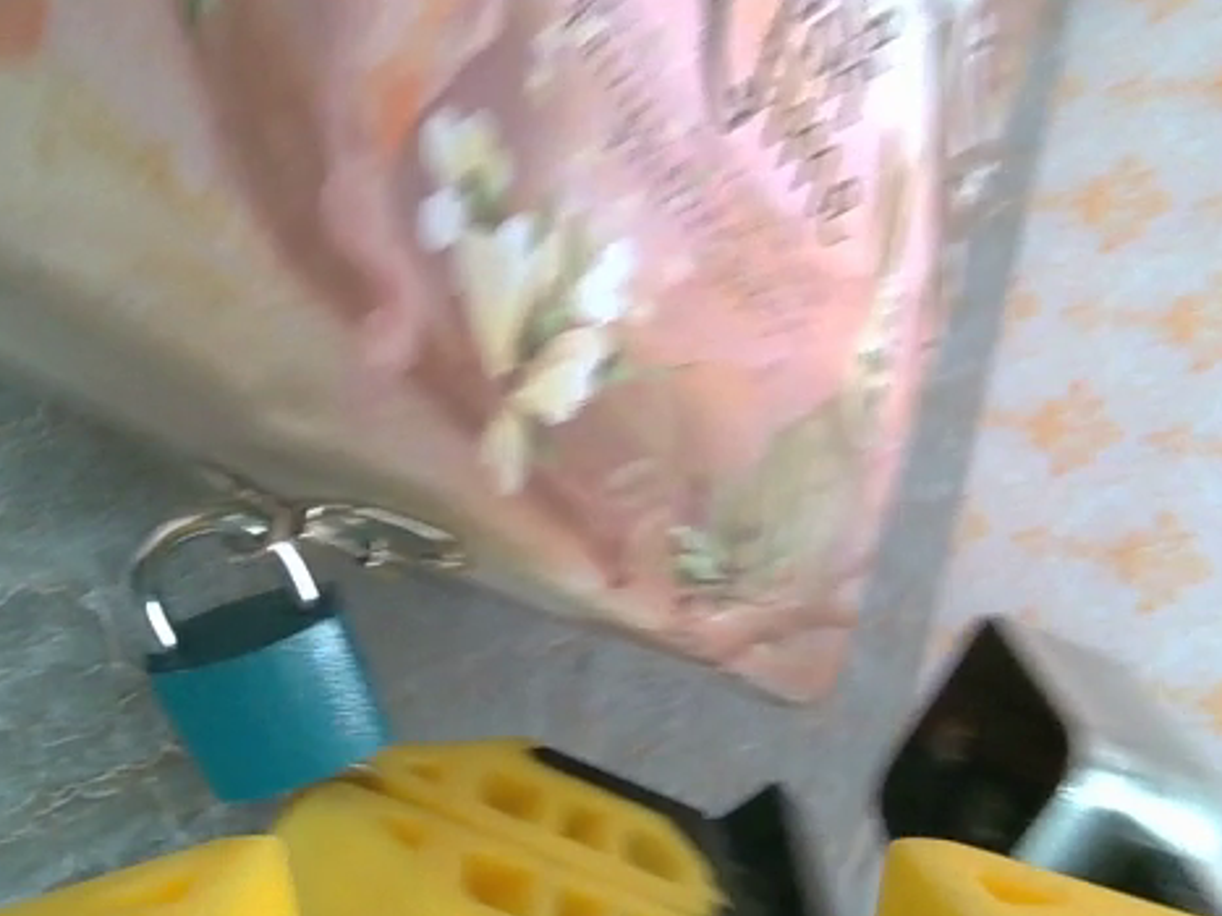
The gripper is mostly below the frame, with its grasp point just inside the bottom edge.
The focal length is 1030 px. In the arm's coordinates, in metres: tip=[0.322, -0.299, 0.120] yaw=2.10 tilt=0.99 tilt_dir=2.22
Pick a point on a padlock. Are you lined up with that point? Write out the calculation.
Padlock: at (262, 689)
Where the gripper would land if it went straight down: (208, 716)
Gap right in the picture ≈ 0.005 m
Gap up in the picture ≈ 0.002 m
Picture right, in the arm's axes = (cos(yaw), sin(yaw)) = (cos(2.10), sin(2.10)) = (-0.505, 0.863)
Picture up, in the arm's axes = (-sin(yaw), cos(yaw)) = (-0.863, -0.505)
Move = gap right × picture right + gap up × picture up = 0.005 × (-0.505, 0.863) + 0.002 × (-0.863, -0.505) = (-0.004, 0.003) m
Target = tip + move = (0.322, -0.299) + (-0.004, 0.003) = (0.318, -0.296) m
Length of the move = √((-0.004)² + 0.003²) = 0.005 m
Lined up (within 0.02 m)? 0.005 < 0.02, so yes
